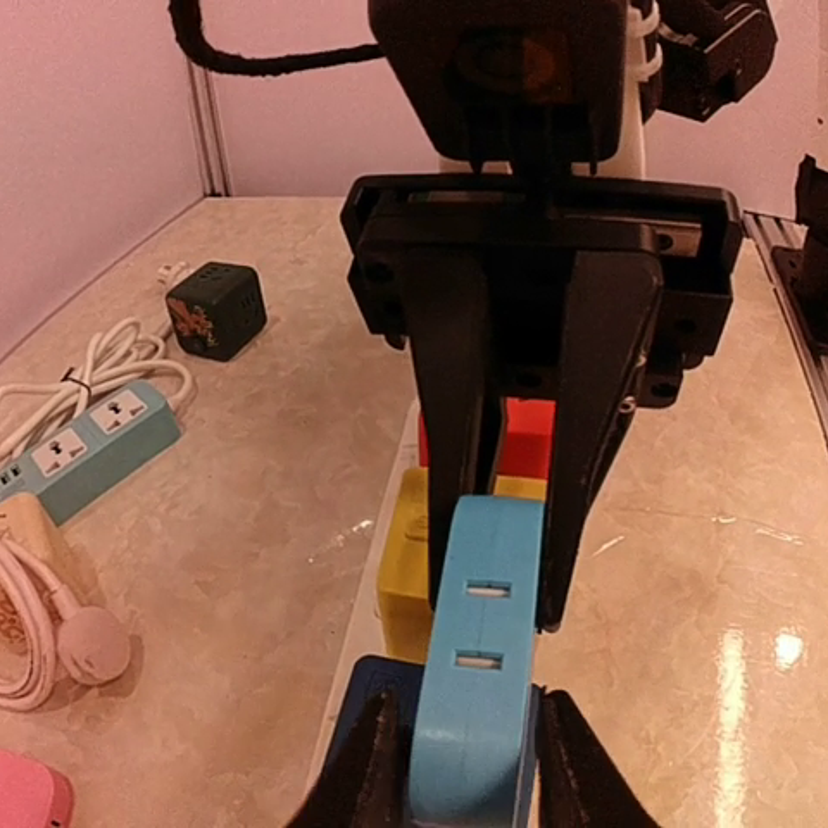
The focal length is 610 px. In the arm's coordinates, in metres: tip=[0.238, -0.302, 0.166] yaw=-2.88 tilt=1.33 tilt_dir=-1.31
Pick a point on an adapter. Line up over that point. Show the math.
Adapter: at (16, 792)
Where the gripper would land: (468, 716)
Error right in the image ≈ -0.204 m
Error up in the image ≈ -0.004 m
Image right, in the arm's axes = (cos(yaw), sin(yaw)) = (cos(-2.88), sin(-2.88)) = (-0.966, -0.259)
Image up, in the arm's axes = (-sin(yaw), cos(yaw)) = (0.259, -0.966)
Move = error right × image right + error up × image up = -0.204 × (-0.966, -0.259) + (-0.004) × (0.259, -0.966) = (0.196, 0.057) m
Target = tip + move = (0.238, -0.302) + (0.196, 0.057) = (0.434, -0.245) m
Length of the move = √(0.196² + 0.057²) = 0.204 m
Lined up already (within 0.02 m)? 0.204 ≥ 0.02, so no
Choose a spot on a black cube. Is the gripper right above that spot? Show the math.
Black cube: at (214, 306)
Where the gripper would land: (468, 716)
Error right in the image ≈ -0.181 m
Error up in the image ≈ 0.336 m
Image right, in the arm's axes = (cos(yaw), sin(yaw)) = (cos(-2.88), sin(-2.88)) = (-0.966, -0.259)
Image up, in the arm's axes = (-sin(yaw), cos(yaw)) = (0.259, -0.966)
Move = error right × image right + error up × image up = -0.181 × (-0.966, -0.259) + 0.336 × (0.259, -0.966) = (0.262, -0.278) m
Target = tip + move = (0.238, -0.302) + (0.262, -0.278) = (0.500, -0.580) m
Length of the move = √(0.262² + (-0.278)²) = 0.382 m
Lined up (within 0.02 m)? 0.382 ≥ 0.02, so no
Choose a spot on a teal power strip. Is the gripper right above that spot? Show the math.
Teal power strip: at (131, 426)
Where the gripper would land: (468, 716)
Error right in the image ≈ -0.211 m
Error up in the image ≈ 0.226 m
Image right, in the arm's axes = (cos(yaw), sin(yaw)) = (cos(-2.88), sin(-2.88)) = (-0.966, -0.259)
Image up, in the arm's axes = (-sin(yaw), cos(yaw)) = (0.259, -0.966)
Move = error right × image right + error up × image up = -0.211 × (-0.966, -0.259) + 0.226 × (0.259, -0.966) = (0.262, -0.164) m
Target = tip + move = (0.238, -0.302) + (0.262, -0.164) = (0.500, -0.466) m
Length of the move = √(0.262² + (-0.164)²) = 0.309 m
Lined up (within 0.02 m)? 0.309 ≥ 0.02, so no
